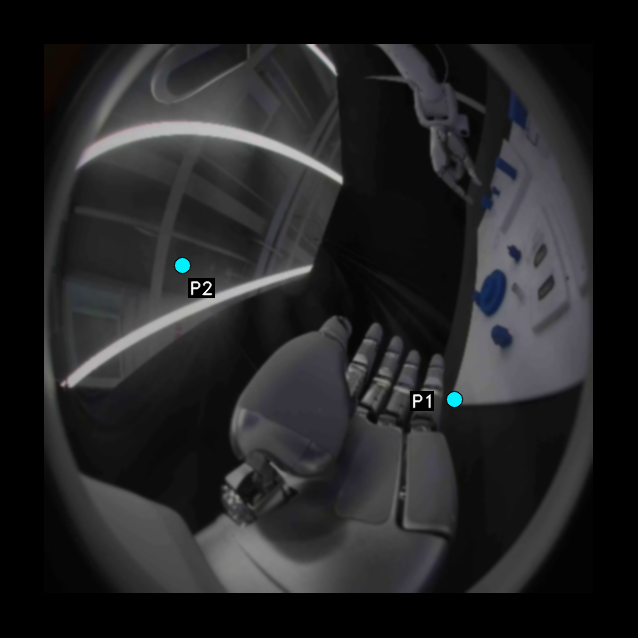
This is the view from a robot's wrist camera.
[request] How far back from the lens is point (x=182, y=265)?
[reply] 1.58m
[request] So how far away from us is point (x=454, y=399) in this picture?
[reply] 0.15m
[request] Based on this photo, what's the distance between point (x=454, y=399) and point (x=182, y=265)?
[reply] 2.59m
